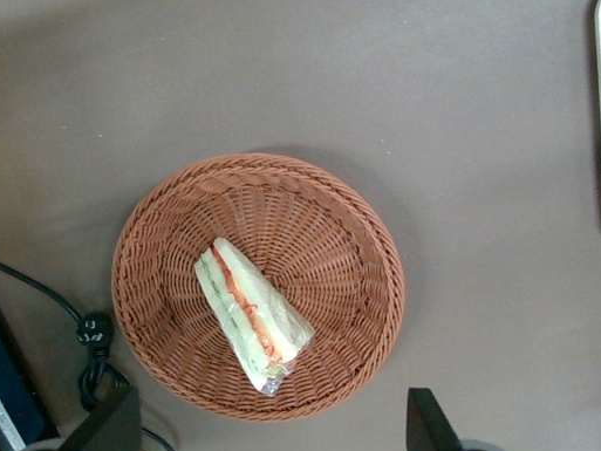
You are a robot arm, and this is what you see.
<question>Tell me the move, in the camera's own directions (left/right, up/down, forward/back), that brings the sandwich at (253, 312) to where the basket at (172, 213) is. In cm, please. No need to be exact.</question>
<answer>left: 8 centimetres, up: 9 centimetres and forward: 3 centimetres</answer>
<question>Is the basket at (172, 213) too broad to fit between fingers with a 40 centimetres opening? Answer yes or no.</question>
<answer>no</answer>
